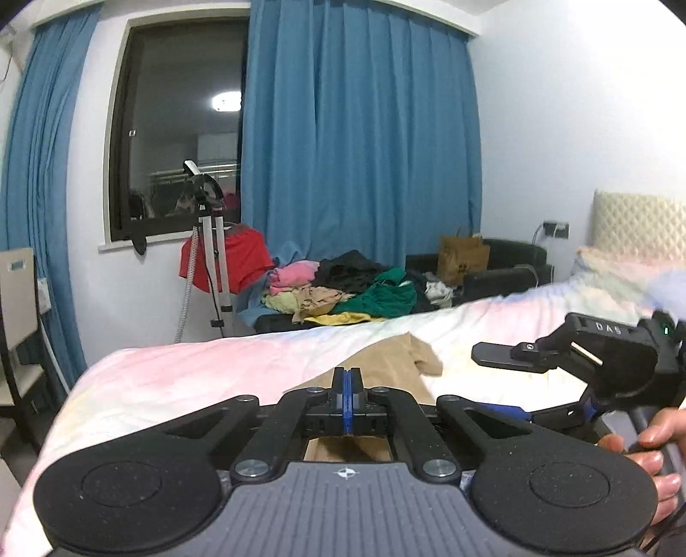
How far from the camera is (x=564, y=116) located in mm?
1281

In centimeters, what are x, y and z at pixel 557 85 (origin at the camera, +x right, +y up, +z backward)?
(123.2, 125.3, -124.2)

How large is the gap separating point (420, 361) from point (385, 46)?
2001 mm

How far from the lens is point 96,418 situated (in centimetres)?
33.4

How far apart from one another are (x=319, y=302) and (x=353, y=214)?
67.8cm

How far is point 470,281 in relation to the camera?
1.324m

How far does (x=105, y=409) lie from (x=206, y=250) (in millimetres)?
760

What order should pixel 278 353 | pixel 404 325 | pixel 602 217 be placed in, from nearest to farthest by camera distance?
pixel 278 353 → pixel 404 325 → pixel 602 217

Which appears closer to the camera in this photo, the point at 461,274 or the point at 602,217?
the point at 602,217

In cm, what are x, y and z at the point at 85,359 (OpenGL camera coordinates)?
(-148.0, -34.6, -133.2)

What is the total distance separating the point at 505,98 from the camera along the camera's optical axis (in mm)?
1625

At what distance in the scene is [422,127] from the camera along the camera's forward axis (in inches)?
69.93

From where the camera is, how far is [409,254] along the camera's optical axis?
192.6 cm

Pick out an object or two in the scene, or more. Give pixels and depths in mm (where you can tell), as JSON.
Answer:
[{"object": "pastel tie-dye bed sheet", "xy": [193, 369]}, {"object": "tan cotton garment", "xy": [386, 364], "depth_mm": 485}]

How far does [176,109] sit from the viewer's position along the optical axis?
4.554 feet

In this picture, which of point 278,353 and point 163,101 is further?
point 163,101

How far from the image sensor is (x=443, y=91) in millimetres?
1760

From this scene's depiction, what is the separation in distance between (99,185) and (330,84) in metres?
1.395
